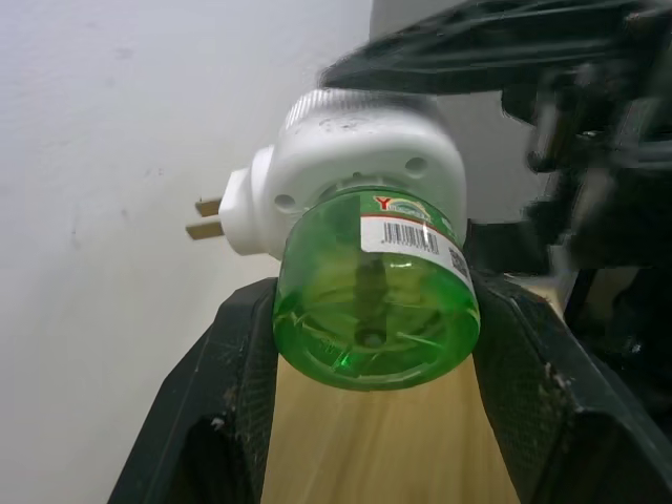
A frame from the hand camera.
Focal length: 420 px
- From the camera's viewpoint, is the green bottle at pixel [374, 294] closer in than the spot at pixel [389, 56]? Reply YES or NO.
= YES
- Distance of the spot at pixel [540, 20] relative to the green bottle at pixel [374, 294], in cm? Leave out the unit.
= 7.3
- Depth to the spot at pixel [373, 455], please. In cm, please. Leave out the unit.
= 28.9
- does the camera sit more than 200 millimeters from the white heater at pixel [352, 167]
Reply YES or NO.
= NO
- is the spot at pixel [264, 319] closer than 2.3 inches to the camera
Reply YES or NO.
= NO
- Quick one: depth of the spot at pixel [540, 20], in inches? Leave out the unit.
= 3.6
